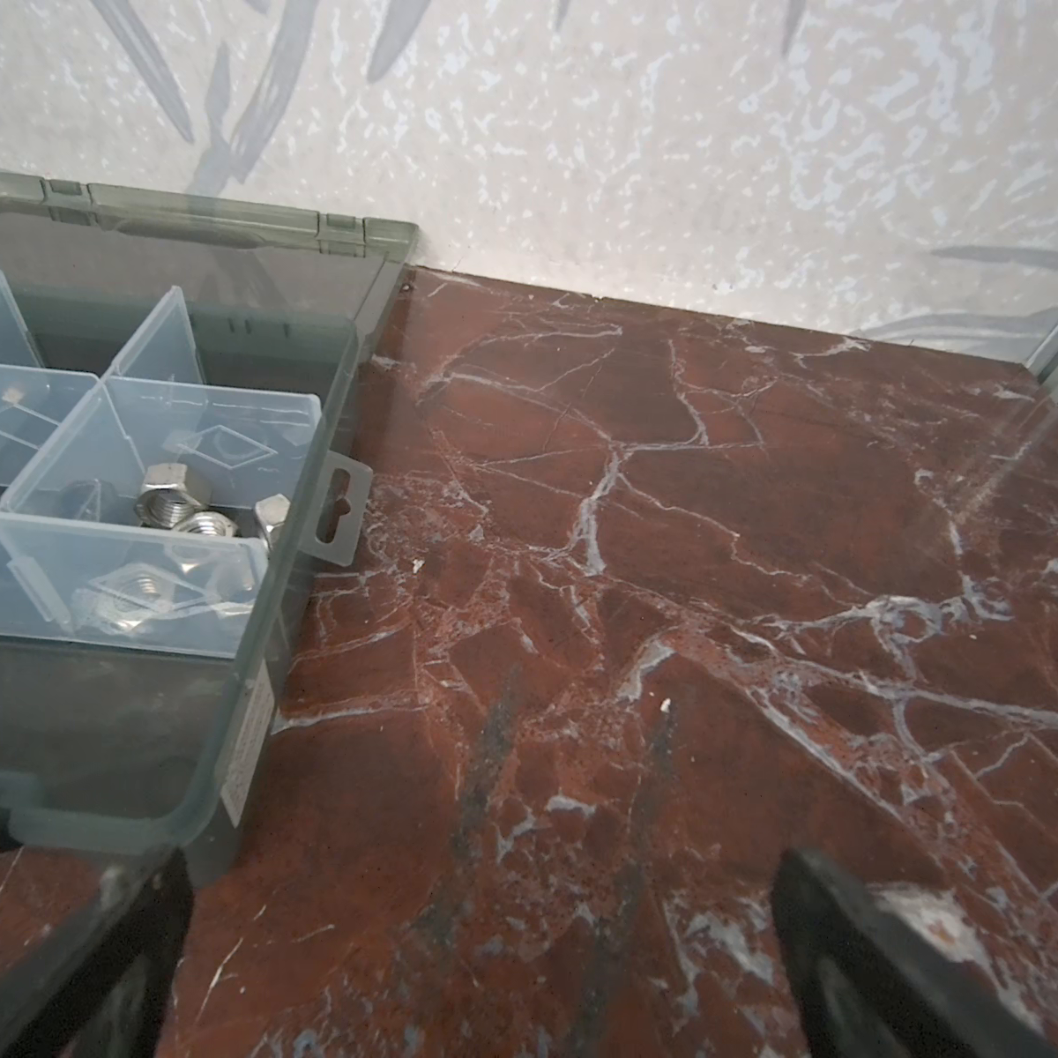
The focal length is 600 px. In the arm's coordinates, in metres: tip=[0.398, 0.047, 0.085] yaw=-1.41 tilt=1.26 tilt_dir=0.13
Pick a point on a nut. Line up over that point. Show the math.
Nut: at (175, 494)
Going straight down, the gripper lands at: (444, 983)
Error right in the image ≈ -0.103 m
Error up in the image ≈ 0.134 m
Image right, in the arm's axes = (cos(yaw), sin(yaw)) = (cos(-1.41), sin(-1.41)) = (0.160, -0.987)
Image up, in the arm's axes = (-sin(yaw), cos(yaw)) = (0.987, 0.160)
Move = error right × image right + error up × image up = -0.103 × (0.160, -0.987) + 0.134 × (0.987, 0.160) = (0.116, 0.123) m
Goal = tip + move = (0.398, 0.047) + (0.116, 0.123) = (0.514, 0.170) m
Distance to move = √(0.116² + 0.123²) = 0.169 m
Lined up before the move (within 0.02 m)? 0.169 ≥ 0.02, so no
